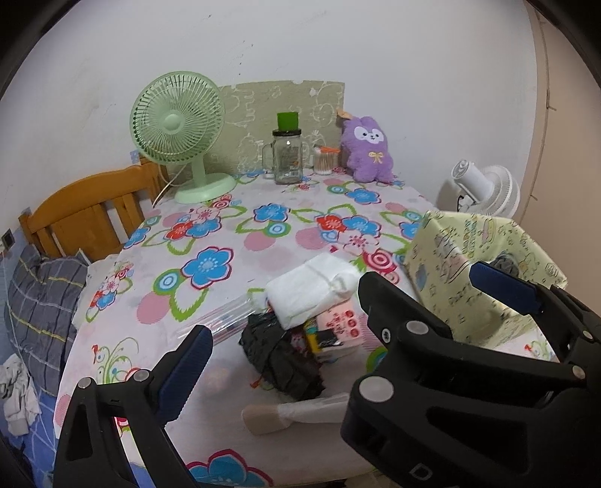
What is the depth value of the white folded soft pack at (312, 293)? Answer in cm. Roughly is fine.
21
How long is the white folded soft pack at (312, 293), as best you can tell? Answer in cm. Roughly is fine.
9
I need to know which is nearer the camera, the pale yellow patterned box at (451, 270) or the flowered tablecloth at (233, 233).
pale yellow patterned box
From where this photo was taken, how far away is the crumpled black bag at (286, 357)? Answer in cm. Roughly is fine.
18
